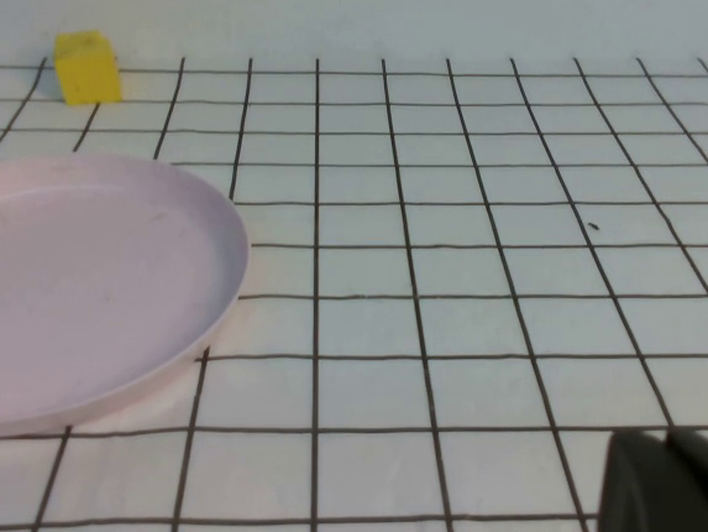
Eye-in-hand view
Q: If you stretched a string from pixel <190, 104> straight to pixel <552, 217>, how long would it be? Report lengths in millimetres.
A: 273 millimetres
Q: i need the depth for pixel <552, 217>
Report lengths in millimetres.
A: 462 millimetres
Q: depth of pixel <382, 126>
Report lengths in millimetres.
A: 539 millimetres
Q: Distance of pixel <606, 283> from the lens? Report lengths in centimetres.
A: 41.8 centimetres
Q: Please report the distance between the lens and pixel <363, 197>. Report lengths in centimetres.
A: 47.0 centimetres
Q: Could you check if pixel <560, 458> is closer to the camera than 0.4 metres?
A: Yep
